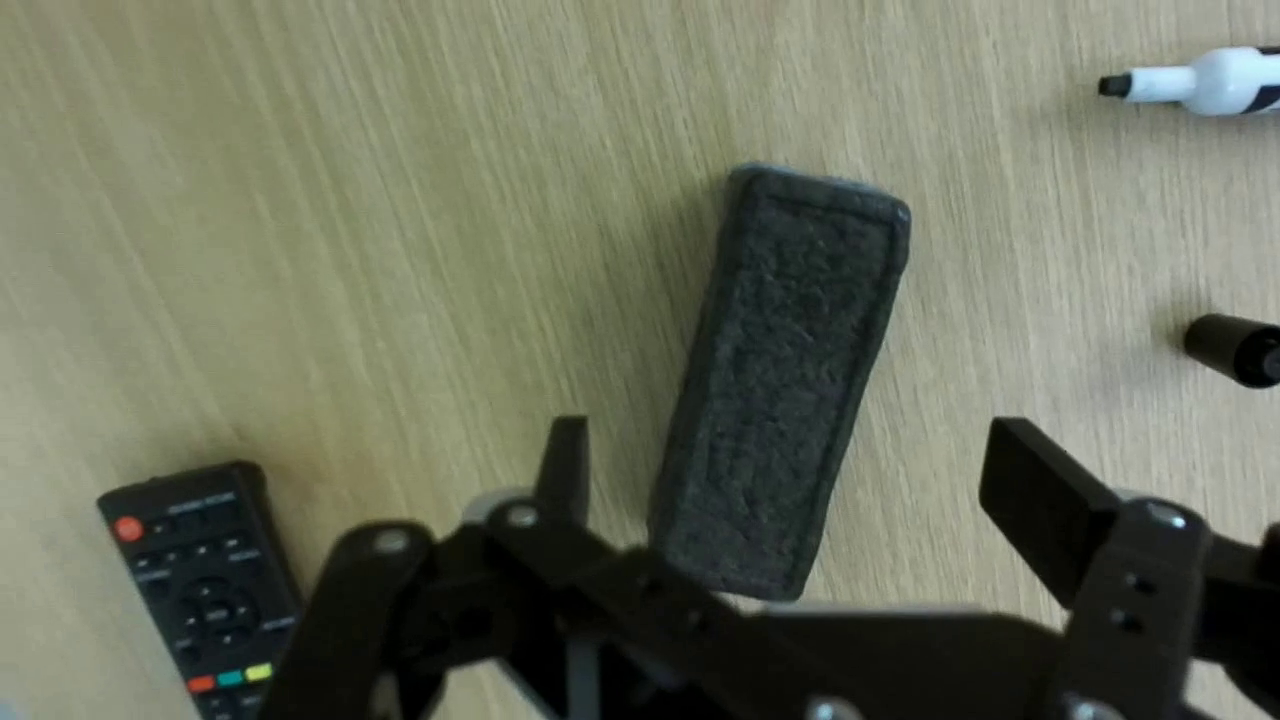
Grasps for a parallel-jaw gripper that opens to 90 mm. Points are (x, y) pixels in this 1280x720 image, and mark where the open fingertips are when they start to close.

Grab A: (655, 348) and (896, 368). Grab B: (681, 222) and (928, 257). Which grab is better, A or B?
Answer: A

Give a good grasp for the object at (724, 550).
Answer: [[652, 351], [882, 402]]

